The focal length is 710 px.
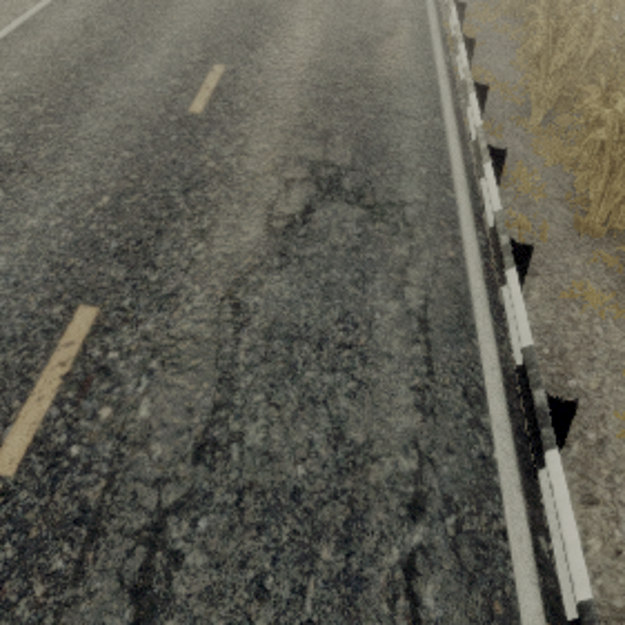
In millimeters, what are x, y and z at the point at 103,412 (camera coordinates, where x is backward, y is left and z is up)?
(-5785, 1544, -707)

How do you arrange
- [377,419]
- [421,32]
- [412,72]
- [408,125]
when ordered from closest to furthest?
[377,419]
[408,125]
[412,72]
[421,32]

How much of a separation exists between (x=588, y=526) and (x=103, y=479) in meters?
3.56

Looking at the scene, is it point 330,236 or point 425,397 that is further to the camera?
point 330,236

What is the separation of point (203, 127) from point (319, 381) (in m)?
4.68

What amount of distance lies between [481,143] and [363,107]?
2.74 metres

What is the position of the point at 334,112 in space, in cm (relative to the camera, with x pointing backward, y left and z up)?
(-1012, -35, 296)

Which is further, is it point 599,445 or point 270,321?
point 270,321

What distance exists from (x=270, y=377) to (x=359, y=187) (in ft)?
10.9

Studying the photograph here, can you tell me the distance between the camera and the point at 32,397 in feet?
19.3

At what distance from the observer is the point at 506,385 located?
6.35 m

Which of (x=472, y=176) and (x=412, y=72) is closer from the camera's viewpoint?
(x=472, y=176)

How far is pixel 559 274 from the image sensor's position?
7.85 metres

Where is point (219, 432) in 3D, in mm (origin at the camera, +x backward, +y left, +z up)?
(-5691, 669, -863)

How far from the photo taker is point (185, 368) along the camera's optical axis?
617 centimetres

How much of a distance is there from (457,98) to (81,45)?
20.0 ft

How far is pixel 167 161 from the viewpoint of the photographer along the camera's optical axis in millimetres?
8681

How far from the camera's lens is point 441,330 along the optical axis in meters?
6.79

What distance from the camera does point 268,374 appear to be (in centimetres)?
617

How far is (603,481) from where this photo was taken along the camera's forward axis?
5783 mm

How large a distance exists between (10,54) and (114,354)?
23.2 ft

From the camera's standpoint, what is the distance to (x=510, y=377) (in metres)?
6.49

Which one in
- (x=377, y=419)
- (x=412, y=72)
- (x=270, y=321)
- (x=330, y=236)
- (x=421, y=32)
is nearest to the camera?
(x=377, y=419)
